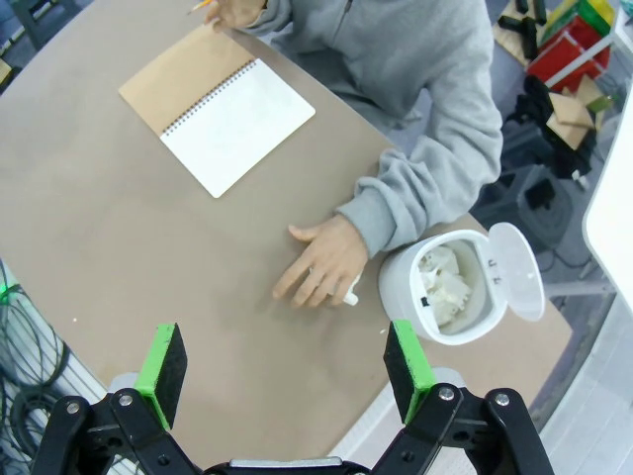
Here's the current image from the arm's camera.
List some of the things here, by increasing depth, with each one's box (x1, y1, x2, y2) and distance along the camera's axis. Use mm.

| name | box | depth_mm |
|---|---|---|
| white trash bin | [379, 223, 546, 345] | 400 |
| spiral notebook | [120, 27, 315, 198] | 530 |
| wooden block | [547, 114, 588, 150] | 1088 |
| wooden block | [549, 93, 593, 128] | 1089 |
| wooden block | [576, 75, 604, 106] | 1324 |
| wooden block | [493, 0, 544, 67] | 1654 |

